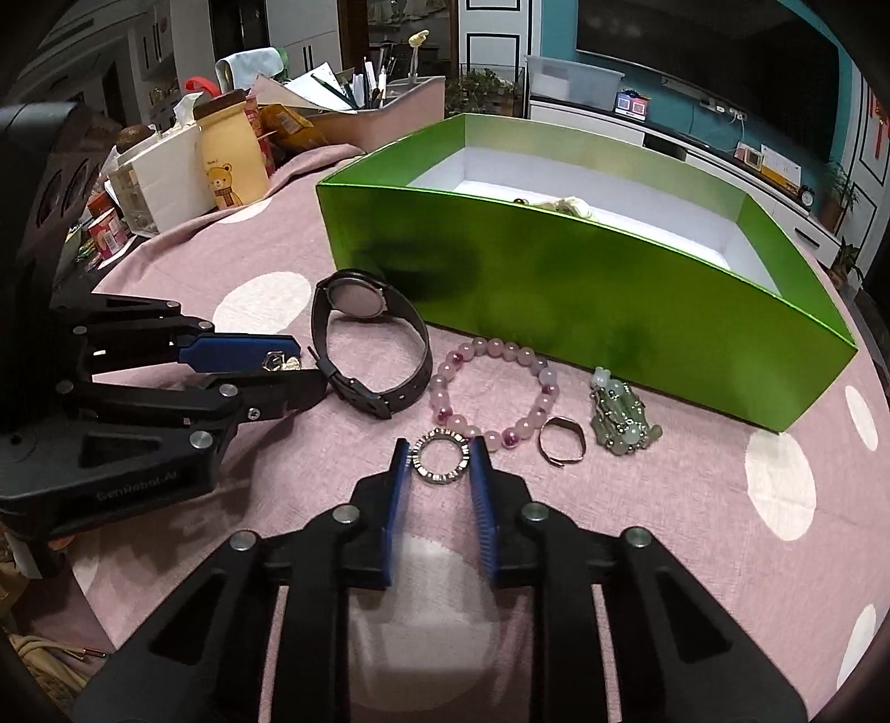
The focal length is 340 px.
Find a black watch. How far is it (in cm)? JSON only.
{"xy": [354, 292], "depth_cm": 16.2}
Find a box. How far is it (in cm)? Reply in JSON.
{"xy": [684, 290], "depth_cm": 10.2}
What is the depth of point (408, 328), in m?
0.176
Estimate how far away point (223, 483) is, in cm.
12.0
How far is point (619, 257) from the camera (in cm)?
10.7
